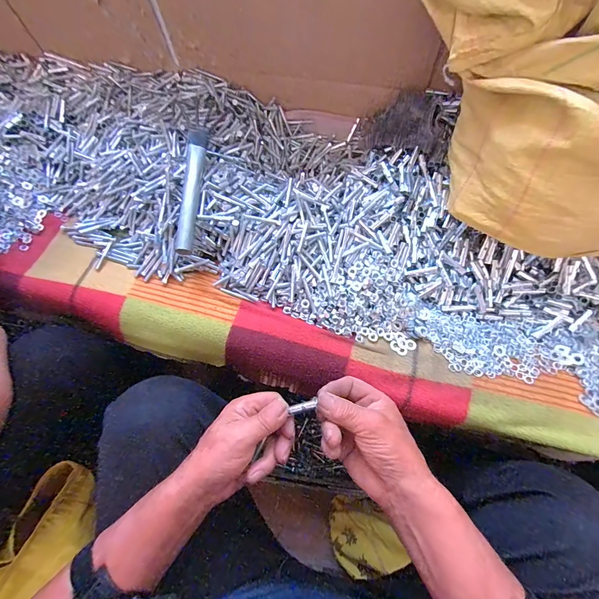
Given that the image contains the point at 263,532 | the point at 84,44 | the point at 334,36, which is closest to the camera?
the point at 263,532

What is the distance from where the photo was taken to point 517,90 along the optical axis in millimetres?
357

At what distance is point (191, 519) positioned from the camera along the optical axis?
12.44 inches

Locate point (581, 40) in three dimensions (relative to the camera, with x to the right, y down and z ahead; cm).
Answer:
(29.6, -27.2, 32.9)

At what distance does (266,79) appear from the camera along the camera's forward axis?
610mm

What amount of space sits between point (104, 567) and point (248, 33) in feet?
2.495

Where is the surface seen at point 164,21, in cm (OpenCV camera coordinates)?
(-23.6, -48.9, 55.0)

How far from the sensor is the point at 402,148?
20.77 inches

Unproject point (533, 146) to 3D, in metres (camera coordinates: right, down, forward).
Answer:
(0.278, -0.182, 0.372)

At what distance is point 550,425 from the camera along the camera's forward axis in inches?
16.90

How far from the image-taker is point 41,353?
0.418 meters

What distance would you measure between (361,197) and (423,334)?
9.46 inches

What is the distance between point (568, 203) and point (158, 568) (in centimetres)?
61.4

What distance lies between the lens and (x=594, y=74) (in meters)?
0.342

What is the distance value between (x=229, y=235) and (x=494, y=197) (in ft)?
1.264

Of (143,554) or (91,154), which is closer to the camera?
(143,554)

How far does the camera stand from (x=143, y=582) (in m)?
0.289

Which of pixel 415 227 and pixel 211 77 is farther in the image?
pixel 211 77

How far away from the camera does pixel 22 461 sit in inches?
16.66

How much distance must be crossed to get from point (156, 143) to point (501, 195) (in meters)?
0.560

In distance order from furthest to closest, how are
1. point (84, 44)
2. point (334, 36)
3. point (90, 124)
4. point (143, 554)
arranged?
point (84, 44)
point (90, 124)
point (334, 36)
point (143, 554)

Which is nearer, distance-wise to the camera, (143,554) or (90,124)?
(143,554)

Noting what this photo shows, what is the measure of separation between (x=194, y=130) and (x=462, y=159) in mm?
415
